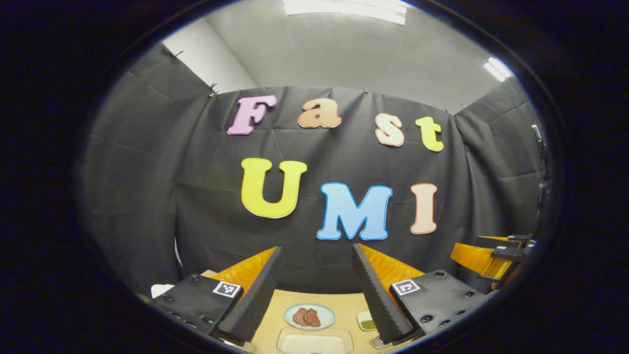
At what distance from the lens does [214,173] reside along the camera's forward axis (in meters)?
0.775

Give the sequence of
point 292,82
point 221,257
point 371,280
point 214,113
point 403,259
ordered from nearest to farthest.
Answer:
point 371,280
point 403,259
point 221,257
point 214,113
point 292,82

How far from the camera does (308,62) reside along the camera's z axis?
1716 mm

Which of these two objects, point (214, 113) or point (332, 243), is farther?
point (214, 113)

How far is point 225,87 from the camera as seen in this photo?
1.452 meters

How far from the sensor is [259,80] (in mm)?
2094

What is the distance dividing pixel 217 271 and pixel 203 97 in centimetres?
145.1

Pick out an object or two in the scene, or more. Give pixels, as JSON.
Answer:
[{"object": "small divided dish", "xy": [367, 322]}, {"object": "table", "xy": [343, 300]}, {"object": "pale rectangular tray", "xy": [314, 340]}, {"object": "round plate", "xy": [309, 315]}]

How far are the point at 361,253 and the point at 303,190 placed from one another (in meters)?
0.645

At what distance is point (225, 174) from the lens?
0.776m

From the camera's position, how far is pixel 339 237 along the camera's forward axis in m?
0.719

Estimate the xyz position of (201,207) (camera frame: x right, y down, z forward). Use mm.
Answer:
(-673, 186, 730)

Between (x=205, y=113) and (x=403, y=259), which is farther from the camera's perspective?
(x=205, y=113)

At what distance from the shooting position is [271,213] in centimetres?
74.0

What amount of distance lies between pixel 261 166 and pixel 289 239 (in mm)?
446

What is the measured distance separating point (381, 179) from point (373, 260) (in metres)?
0.695

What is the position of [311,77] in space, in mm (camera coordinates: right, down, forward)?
(-72, -1835, 2001)

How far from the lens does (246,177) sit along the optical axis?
76.9 centimetres
